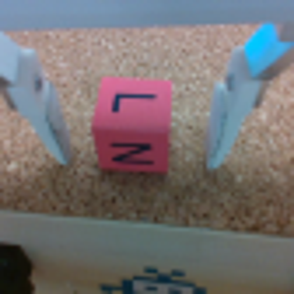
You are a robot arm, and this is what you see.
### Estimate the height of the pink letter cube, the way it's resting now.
37 mm

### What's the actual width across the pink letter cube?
35 mm

